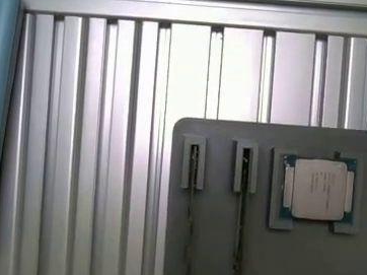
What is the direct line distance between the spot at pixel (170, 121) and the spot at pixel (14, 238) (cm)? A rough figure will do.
15
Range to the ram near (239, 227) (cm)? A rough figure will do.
28
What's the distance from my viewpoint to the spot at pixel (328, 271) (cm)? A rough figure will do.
29
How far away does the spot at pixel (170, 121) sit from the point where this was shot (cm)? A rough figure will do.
30
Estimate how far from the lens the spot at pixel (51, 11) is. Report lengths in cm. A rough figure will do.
31
